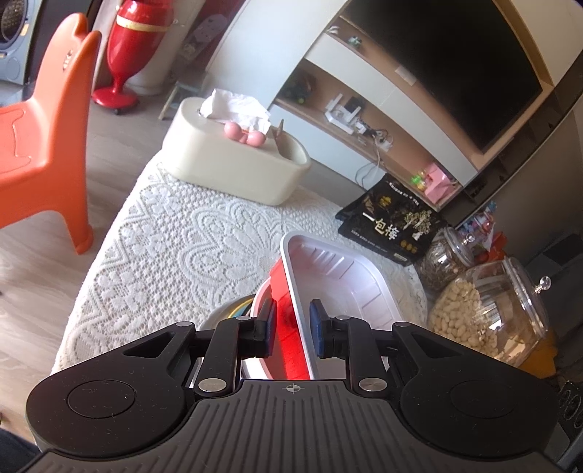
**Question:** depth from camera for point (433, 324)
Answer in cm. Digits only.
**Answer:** 52.7

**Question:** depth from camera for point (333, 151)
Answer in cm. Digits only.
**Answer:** 177.9

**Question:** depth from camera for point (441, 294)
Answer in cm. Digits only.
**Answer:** 56.9

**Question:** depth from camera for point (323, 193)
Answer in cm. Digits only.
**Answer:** 163.2

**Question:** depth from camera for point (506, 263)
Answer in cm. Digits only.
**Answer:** 44.3

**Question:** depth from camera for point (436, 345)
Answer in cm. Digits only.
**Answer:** 7.5

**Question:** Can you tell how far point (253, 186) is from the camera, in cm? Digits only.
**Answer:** 44.1

